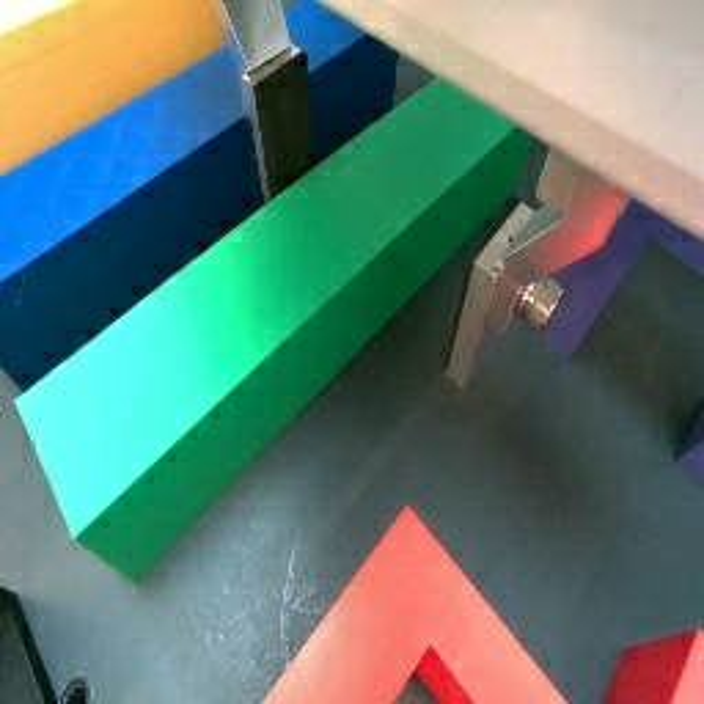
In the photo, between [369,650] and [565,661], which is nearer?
[369,650]

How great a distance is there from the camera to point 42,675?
11.6cm

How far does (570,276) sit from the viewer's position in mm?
148

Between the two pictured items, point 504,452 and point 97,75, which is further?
point 97,75

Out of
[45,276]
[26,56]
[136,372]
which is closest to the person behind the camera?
[136,372]

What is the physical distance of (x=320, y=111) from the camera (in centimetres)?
19.4

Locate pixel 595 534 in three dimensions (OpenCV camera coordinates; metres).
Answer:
(0.082, 0.045, 0.138)

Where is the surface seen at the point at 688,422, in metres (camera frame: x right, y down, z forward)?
(0.127, 0.020, 0.157)

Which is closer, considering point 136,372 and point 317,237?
point 136,372

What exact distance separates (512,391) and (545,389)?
1.3 cm

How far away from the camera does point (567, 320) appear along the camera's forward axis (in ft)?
0.51

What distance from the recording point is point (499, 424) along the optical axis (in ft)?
0.51

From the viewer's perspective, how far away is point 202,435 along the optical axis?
11.6 cm

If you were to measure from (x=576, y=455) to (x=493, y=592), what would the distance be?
5.0 cm

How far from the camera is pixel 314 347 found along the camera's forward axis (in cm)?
13.8

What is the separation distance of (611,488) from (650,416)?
3.0 cm

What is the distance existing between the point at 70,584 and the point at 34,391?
47 millimetres

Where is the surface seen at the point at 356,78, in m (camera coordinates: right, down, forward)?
(0.006, -0.097, 0.201)

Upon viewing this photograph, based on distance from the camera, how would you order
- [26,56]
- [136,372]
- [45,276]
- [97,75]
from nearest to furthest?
1. [136,372]
2. [45,276]
3. [26,56]
4. [97,75]

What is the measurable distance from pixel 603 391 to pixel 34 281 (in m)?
0.20

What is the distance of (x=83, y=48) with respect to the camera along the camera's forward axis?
177 mm

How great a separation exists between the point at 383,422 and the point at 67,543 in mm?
106

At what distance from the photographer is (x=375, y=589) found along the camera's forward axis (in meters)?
0.10
